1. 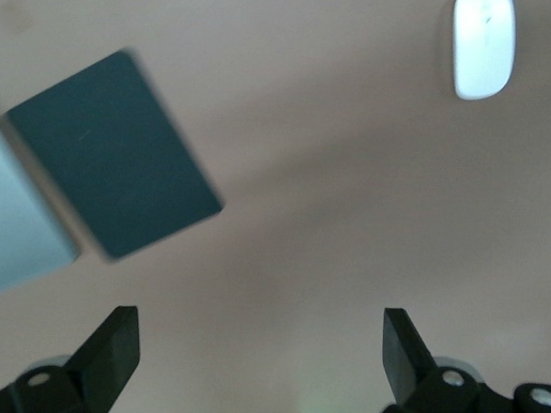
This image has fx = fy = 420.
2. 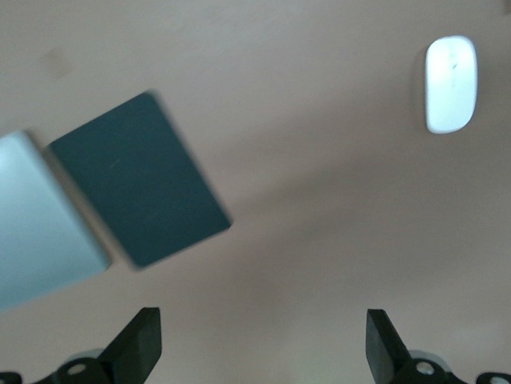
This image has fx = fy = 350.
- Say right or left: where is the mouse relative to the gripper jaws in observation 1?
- right
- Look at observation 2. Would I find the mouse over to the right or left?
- right
